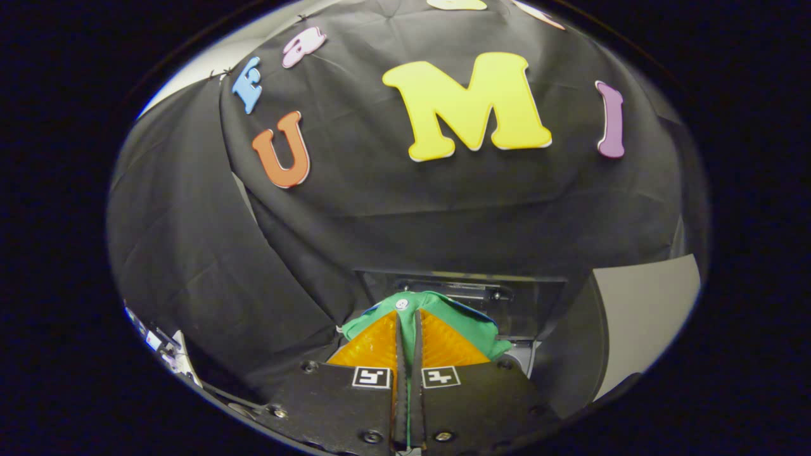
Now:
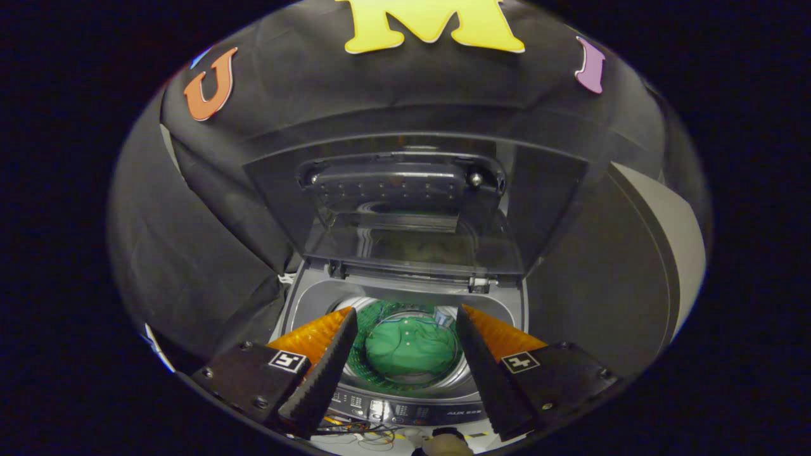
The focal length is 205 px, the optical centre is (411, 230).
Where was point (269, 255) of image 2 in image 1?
[332, 310]
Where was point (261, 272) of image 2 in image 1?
[322, 321]
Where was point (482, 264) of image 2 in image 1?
[507, 333]
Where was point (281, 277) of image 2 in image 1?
[338, 328]
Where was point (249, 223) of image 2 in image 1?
[319, 281]
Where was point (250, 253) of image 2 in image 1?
[314, 305]
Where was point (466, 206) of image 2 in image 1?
[493, 307]
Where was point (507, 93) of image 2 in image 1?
[539, 189]
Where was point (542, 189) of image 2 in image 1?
[537, 296]
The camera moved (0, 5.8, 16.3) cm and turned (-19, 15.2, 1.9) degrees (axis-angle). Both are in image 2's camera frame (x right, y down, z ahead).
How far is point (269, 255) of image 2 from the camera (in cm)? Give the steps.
Same point in image 1: (332, 310)
Lens distortion: too large to triangulate
Depth ~ 89.6 cm
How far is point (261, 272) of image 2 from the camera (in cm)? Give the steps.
Same point in image 1: (322, 321)
Lens distortion: too large to triangulate
Depth ~ 87.6 cm
